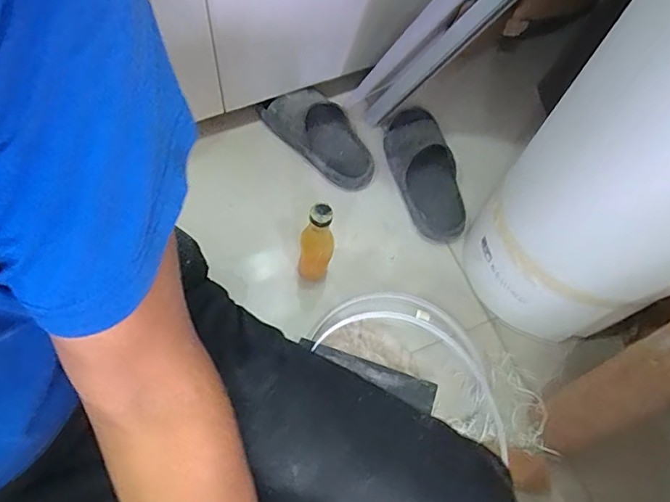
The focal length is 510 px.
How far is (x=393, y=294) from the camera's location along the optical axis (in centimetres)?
87.5

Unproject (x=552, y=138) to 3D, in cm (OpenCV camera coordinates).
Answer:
(27.5, -14.3, 68.0)

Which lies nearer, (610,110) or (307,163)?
(610,110)

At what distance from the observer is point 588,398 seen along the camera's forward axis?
0.69 m

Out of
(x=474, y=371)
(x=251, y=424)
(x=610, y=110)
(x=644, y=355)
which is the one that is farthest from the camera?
(x=474, y=371)

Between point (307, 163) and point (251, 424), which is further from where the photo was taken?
point (307, 163)

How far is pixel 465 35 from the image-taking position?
0.82 meters

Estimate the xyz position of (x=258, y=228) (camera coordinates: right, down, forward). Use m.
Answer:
(-0.134, -0.038, 0.883)

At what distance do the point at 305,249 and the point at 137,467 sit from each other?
495 mm

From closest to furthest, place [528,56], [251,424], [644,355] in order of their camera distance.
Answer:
[251,424], [644,355], [528,56]

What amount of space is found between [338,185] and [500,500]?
2.126 feet

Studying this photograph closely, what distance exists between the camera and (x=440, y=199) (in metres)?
0.91

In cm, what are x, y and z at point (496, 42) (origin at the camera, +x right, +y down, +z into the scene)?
(33.1, -43.0, 109.0)

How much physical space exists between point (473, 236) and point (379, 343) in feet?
0.74

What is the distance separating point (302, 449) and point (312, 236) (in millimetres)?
411

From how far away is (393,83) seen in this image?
963 millimetres

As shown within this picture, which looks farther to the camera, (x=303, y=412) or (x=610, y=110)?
(x=610, y=110)

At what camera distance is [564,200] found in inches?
26.59

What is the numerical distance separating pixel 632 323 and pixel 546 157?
0.958 ft

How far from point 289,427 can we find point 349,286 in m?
0.53

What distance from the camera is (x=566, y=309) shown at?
2.387 ft

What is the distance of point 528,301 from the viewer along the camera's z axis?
0.78 meters

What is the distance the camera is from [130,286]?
233 mm
